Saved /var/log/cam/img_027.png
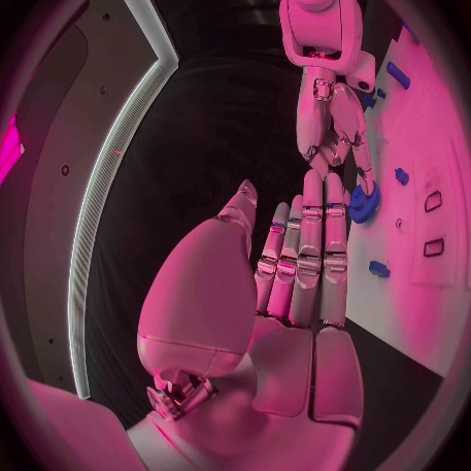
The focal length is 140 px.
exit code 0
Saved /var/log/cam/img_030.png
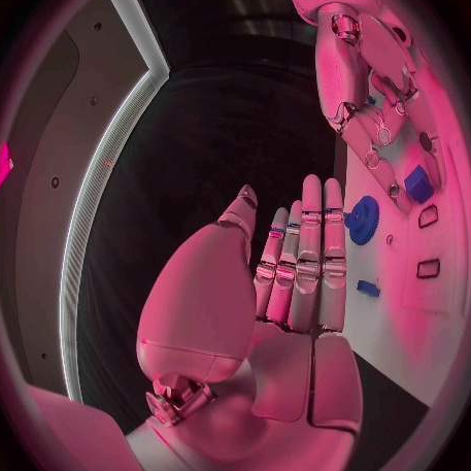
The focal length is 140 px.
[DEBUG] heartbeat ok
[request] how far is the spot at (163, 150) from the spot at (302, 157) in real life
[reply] 33 inches
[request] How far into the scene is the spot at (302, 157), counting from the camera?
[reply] 25 inches
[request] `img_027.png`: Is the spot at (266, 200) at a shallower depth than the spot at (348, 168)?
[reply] no
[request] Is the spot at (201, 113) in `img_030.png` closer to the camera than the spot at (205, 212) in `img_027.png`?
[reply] no
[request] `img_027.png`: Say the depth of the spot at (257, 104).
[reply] 28 inches
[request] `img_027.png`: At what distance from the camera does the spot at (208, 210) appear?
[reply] 27 inches
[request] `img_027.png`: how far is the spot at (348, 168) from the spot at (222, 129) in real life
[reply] 27 inches
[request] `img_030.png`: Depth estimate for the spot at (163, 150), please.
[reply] 30 inches
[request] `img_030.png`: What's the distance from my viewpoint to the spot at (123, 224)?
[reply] 28 inches
